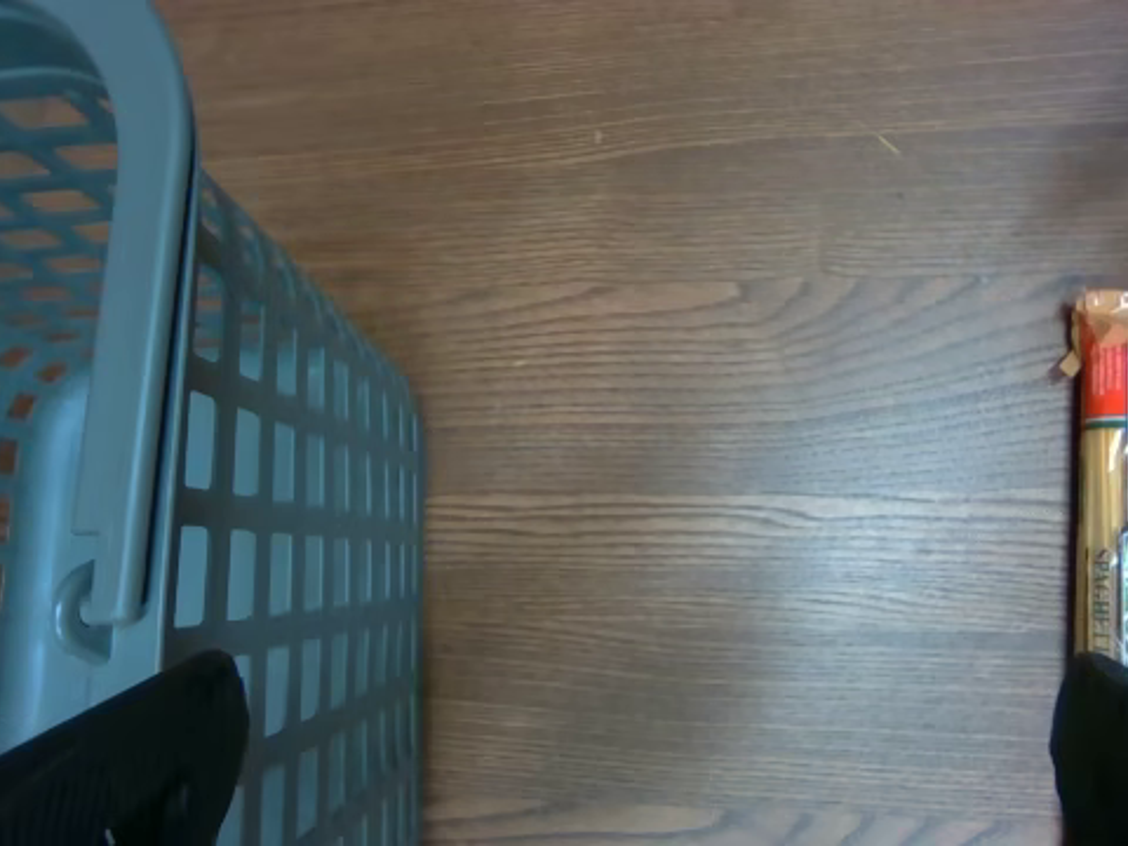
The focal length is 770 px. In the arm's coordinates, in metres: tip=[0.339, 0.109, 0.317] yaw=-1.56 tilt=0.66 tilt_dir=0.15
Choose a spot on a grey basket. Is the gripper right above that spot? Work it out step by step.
Grey basket: pixel (156, 480)
Where the gripper would land: (701, 609)
Error right in the picture ≈ -0.109 m
Error up in the picture ≈ 0.034 m
Picture right, in the arm's axes = (cos(yaw), sin(yaw)) = (cos(-1.56), sin(-1.56)) = (0.011, -1.000)
Picture up, in the arm's axes = (-sin(yaw), cos(yaw)) = (1.000, 0.011)
Move = error right * picture right + error up * picture up = -0.109 * (0.011, -1.000) + 0.034 * (1.000, 0.011) = (0.033, 0.109) m
New position = tip + move = (0.339, 0.109) + (0.033, 0.109) = (0.372, 0.218) m
Length of the move = sqrt(0.033^2 + 0.109^2) = 0.114 m
Lined up (within 0.02 m)? 0.114 >= 0.02, so no
